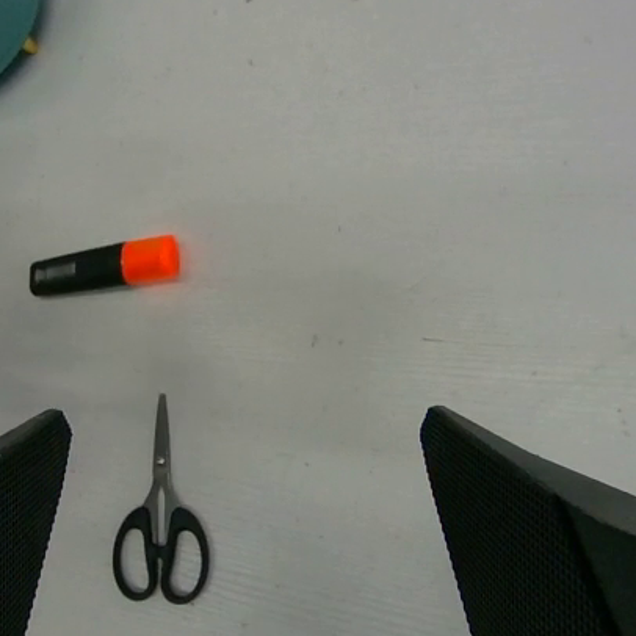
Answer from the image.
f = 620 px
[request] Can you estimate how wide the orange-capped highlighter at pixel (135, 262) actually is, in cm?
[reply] 2.5 cm
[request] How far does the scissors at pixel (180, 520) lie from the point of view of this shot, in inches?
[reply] 13.7 in
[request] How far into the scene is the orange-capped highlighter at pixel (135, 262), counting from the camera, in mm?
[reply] 373 mm
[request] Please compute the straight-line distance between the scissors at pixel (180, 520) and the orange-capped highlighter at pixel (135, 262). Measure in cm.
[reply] 15.4 cm
